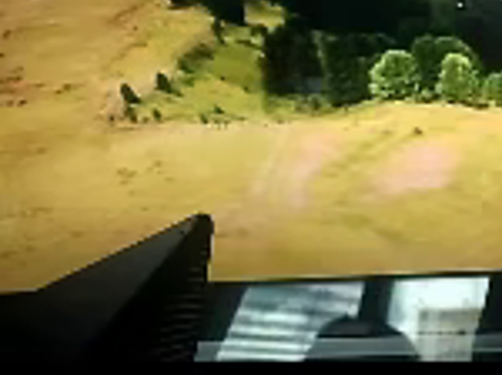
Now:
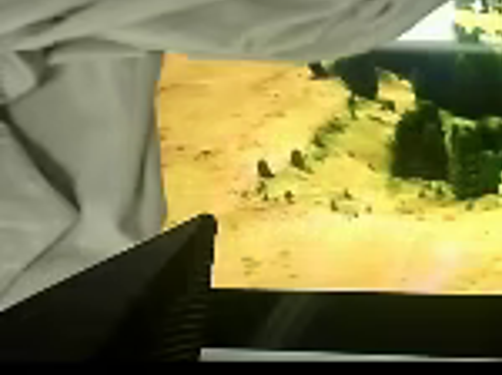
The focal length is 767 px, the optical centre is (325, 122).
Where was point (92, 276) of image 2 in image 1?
on the gripper
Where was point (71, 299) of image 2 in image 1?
on the gripper
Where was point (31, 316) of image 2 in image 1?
on the gripper
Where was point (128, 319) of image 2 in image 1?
on the gripper
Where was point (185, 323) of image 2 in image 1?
on the gripper
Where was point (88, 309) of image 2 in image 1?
on the gripper
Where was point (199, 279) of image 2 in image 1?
on the gripper
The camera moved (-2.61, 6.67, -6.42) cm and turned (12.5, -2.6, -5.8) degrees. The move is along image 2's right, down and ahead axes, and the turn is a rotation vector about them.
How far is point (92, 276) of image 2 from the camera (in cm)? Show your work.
In image 1: it moves with the camera, so can't triangulate
Depth ≈ 13.1 cm
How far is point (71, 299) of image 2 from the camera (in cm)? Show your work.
In image 1: it moves with the camera, so can't triangulate
Depth ≈ 12.0 cm
